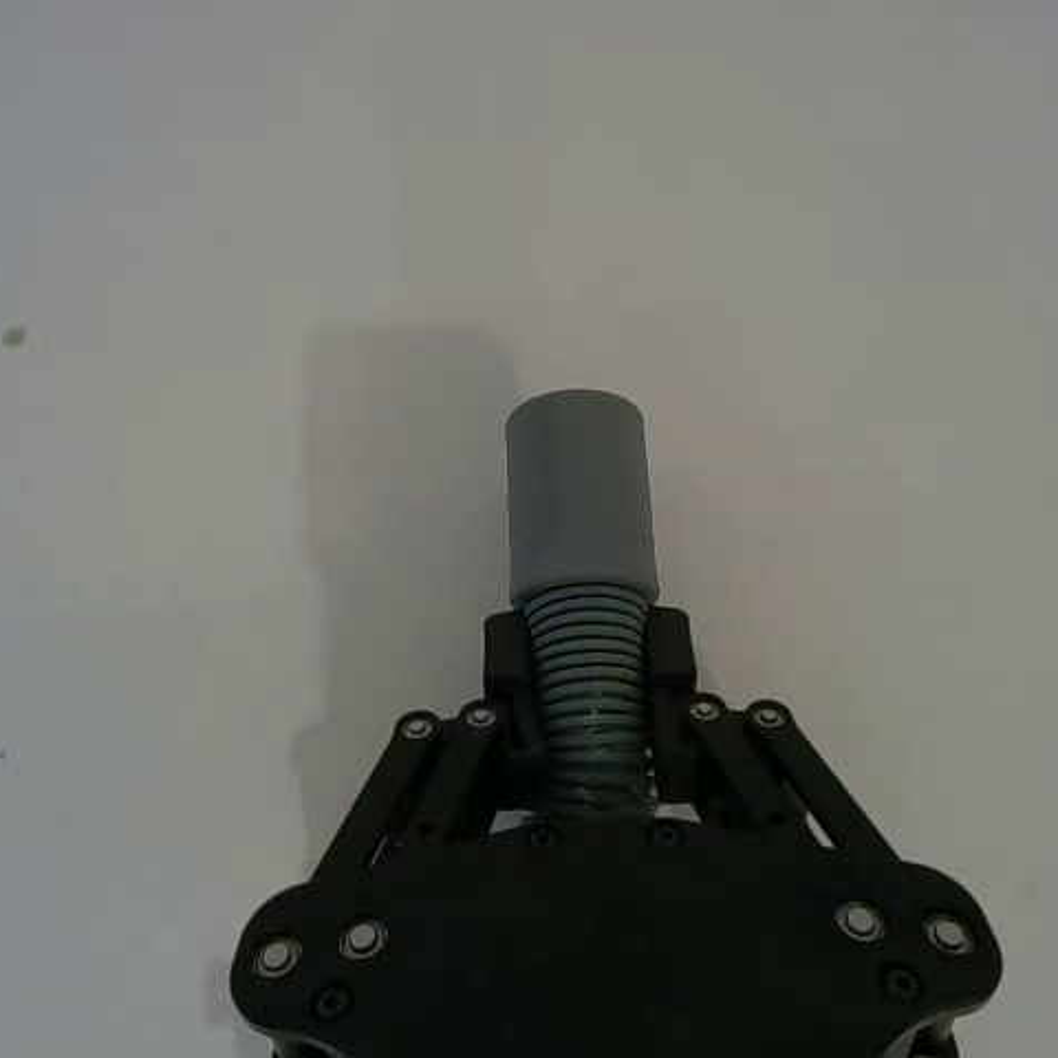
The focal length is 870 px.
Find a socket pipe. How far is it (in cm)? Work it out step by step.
Pixel: (583, 501)
Opposite edges: (517, 607), (653, 600)
Size in the image = √((653 - 517)² + (607 - 600)²) = 136 px
Real size ≈ 2.7 cm
Distance from the camera = focal length × real size / size in the image = 870 × 2.7 / 136 = 17.3 cm
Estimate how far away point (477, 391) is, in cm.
20.7
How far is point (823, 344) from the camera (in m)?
0.209
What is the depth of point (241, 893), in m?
0.174
